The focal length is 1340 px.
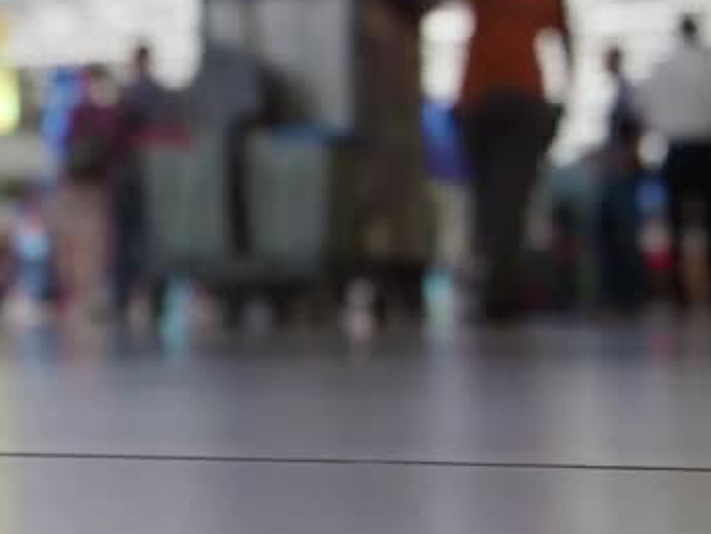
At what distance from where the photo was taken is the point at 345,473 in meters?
1.20

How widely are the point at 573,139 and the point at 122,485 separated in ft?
126

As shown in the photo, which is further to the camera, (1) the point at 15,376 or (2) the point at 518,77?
(2) the point at 518,77

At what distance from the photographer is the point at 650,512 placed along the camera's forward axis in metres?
0.96

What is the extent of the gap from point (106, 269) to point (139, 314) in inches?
12.7

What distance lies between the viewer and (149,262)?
6039mm

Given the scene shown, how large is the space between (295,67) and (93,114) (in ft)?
5.97

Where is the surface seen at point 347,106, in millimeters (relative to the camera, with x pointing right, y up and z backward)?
(-35, 691, -5763)

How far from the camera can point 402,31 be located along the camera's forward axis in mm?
6508

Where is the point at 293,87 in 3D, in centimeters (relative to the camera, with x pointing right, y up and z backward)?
(-27, 78, -588)

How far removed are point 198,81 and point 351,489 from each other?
15.7ft

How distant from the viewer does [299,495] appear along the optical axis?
1.06 meters

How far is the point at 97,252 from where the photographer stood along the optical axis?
25.3ft

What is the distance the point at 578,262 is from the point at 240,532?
347 inches

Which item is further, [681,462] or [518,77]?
[518,77]

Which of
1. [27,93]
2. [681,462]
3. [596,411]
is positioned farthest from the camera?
[27,93]

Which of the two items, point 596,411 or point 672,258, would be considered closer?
point 596,411

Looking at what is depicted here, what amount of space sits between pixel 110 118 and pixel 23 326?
4.33 feet

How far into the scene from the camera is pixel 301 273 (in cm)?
557

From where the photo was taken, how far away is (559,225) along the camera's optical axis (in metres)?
9.46

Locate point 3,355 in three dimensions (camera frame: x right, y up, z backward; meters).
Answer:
(-0.94, -0.24, -3.62)

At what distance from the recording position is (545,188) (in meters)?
9.45

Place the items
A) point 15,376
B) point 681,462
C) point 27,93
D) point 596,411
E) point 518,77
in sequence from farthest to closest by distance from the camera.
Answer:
point 27,93
point 518,77
point 15,376
point 596,411
point 681,462
